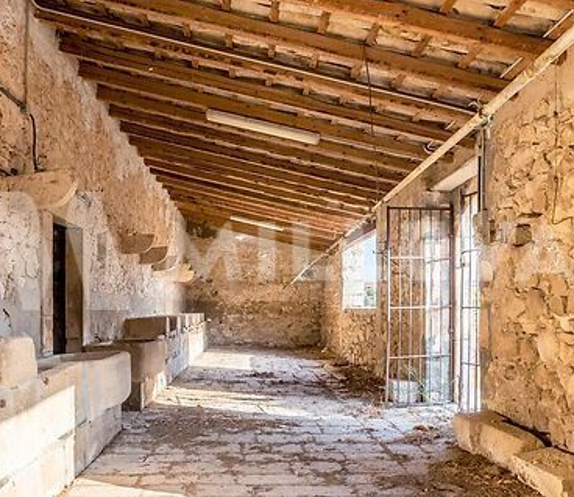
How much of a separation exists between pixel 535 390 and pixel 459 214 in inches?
137

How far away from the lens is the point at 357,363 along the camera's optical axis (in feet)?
35.2

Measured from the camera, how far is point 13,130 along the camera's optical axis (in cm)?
473

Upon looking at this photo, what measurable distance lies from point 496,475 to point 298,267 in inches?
507

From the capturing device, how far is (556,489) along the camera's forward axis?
3337mm

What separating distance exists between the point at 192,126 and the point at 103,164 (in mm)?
1151

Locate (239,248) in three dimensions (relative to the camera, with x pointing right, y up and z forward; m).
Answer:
(-1.27, 0.00, 17.04)

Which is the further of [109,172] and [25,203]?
[109,172]

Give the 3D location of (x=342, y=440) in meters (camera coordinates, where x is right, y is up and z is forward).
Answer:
(0.45, -1.56, 5.14)

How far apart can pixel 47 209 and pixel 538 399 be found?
3795 mm

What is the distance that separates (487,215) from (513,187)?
0.42m

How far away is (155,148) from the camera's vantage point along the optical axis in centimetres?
916

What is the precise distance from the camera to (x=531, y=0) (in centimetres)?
339

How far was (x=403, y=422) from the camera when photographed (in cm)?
588

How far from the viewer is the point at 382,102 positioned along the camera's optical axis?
211 inches

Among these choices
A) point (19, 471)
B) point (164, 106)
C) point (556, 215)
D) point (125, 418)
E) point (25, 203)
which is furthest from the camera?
point (164, 106)

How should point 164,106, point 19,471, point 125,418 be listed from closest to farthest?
point 19,471, point 125,418, point 164,106

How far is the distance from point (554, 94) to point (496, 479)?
2.41 metres

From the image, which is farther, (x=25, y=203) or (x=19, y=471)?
(x=25, y=203)

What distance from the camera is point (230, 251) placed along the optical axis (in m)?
17.0

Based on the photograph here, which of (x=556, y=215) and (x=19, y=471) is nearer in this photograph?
(x=19, y=471)

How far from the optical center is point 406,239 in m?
8.06

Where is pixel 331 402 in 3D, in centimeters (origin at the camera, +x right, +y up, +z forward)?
(50, -173, 708)
